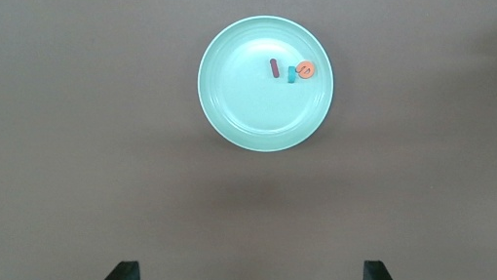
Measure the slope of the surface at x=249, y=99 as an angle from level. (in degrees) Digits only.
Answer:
1
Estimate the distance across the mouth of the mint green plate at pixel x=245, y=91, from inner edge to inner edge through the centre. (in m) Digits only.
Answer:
0.19
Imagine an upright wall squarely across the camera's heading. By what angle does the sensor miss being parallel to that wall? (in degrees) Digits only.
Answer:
76
